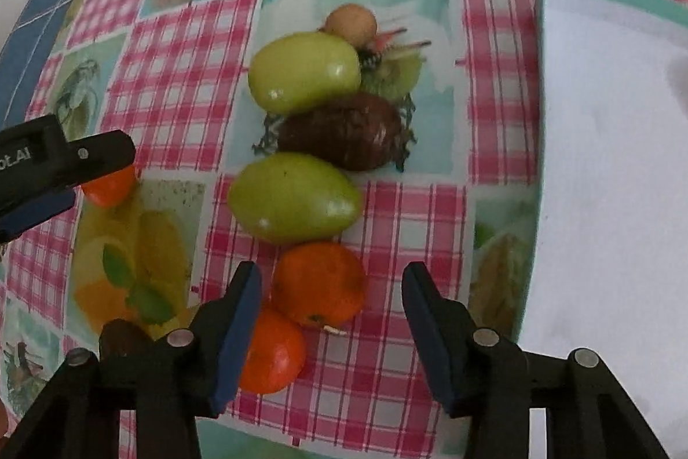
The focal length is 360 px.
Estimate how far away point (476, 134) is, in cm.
14.8
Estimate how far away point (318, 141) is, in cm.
14.2
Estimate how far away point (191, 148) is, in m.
0.191
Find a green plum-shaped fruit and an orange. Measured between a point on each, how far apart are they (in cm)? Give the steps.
Green plum-shaped fruit: pixel (302, 69), depth ≈ 14.6 cm
Orange: pixel (318, 281), depth ≈ 12.1 cm
Offset across the image ≈ 8.3 cm
Depth offset = 14.6 - 12.1 = 2.5 cm
Straight-line distance = sqrt(offset across the image^2 + depth offset^2) = sqrt(8.3^2 + 2.5^2) = 8.7 cm
